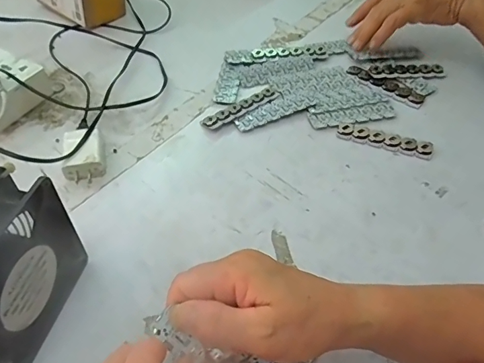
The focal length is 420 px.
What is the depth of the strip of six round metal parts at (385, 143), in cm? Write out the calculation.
Endpoints: (338, 128), (433, 152)
Actual size ~ 11.4 cm
Size in the image = sqrt((433 - 338)**2 + (152 - 128)**2) = 98 px
Depth = focal length * actual size / size in the image = 420 * 11.4 / 98 = 48.9 cm
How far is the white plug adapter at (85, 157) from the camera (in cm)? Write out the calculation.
Endpoints: (83, 129), (83, 179)
Actual size ~ 5.4 cm
Size in the image = 179 - 129 = 50 px
Depth = focal length * actual size / size in the image = 420 * 5.4 / 50 = 45.4 cm
